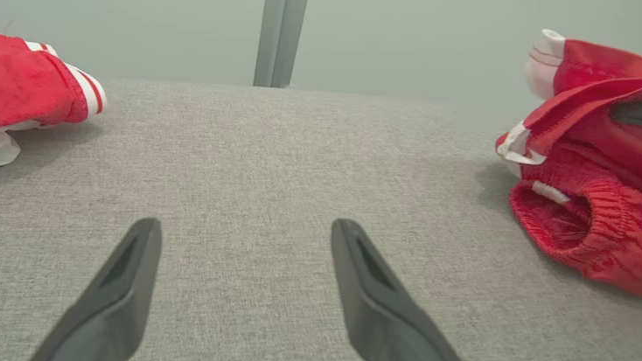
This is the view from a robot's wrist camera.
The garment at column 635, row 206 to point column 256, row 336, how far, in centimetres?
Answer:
The garment at column 635, row 206 and point column 256, row 336 sit about 20.6 centimetres from each other.
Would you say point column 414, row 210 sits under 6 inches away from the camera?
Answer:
no
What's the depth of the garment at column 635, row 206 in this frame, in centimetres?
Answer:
The garment at column 635, row 206 sits 24.8 centimetres from the camera.
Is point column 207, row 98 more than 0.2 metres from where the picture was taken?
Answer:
yes
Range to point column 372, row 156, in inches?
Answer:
In this image, the depth of point column 372, row 156 is roughly 12.8 inches.
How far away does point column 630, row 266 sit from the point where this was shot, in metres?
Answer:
Point column 630, row 266 is at a depth of 0.247 metres.
